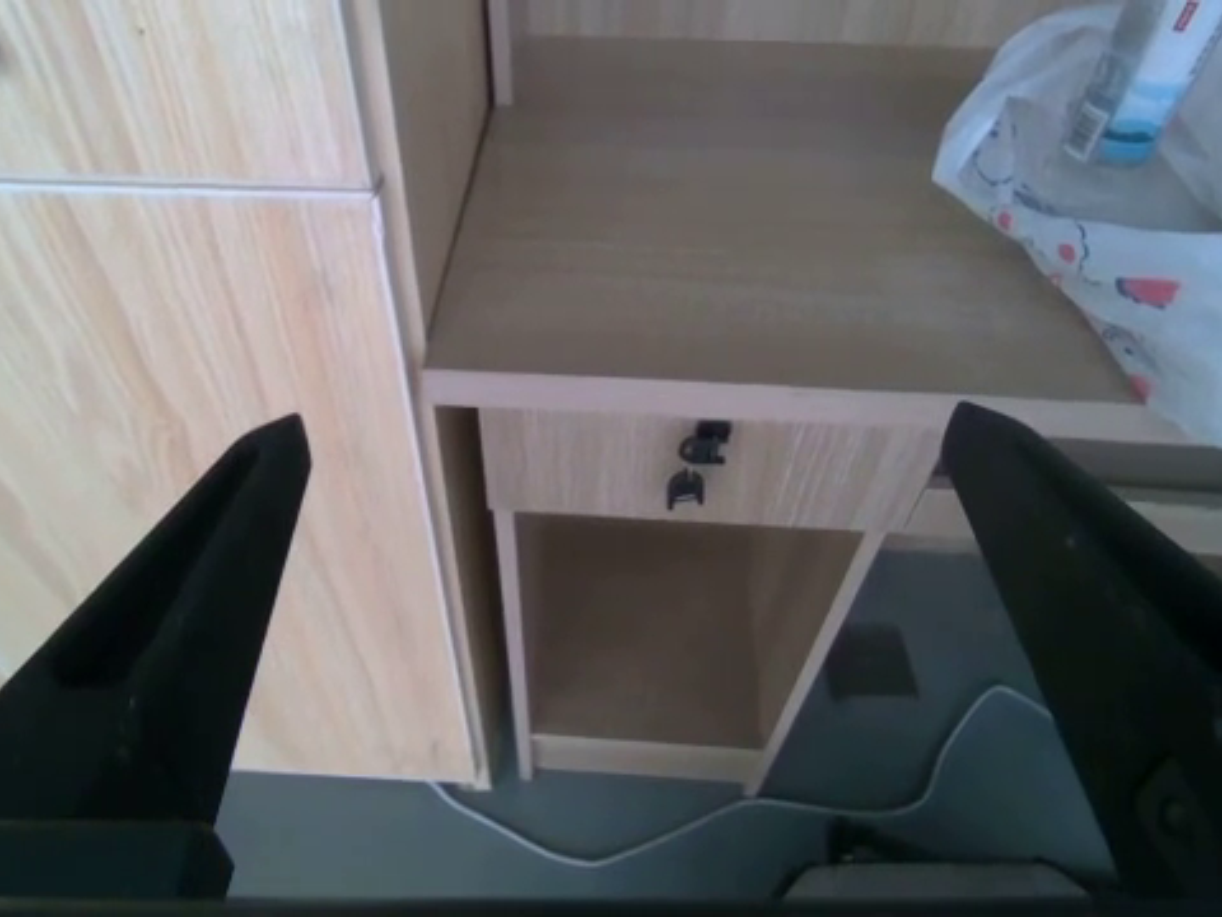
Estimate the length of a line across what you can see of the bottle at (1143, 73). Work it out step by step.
Physical span ≈ 5.2 cm
Endpoints: (1105, 54), (1183, 93)
Span in pixels = √((1183 - 1105)² + (93 - 54)²) = 87 px
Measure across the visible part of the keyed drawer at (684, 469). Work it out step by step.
Physical span ≈ 29.2 cm
Endpoints: (485, 460), (922, 481)
Span in pixels = √((922 - 485)² + (481 - 460)²) = 438 px
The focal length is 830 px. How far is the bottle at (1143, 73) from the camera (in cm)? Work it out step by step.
Distance = focal length · physical span / span in pixels = 830 · 5.2 / 87 = 49.6 cm
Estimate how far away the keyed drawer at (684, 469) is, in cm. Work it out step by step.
Distance = focal length · physical span / span in pixels = 830 · 29.2 / 438 = 55.3 cm
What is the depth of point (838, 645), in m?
1.147
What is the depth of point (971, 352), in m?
0.498
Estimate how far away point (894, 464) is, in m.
0.539
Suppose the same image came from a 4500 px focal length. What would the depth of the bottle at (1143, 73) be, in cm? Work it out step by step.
Distance = focal length · physical span / span in pixels = 4500 · 5.2 / 87 = 269.0 cm
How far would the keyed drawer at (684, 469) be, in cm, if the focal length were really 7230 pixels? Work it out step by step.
Distance = focal length · physical span / span in pixels = 7230 · 29.2 / 438 = 482.0 cm
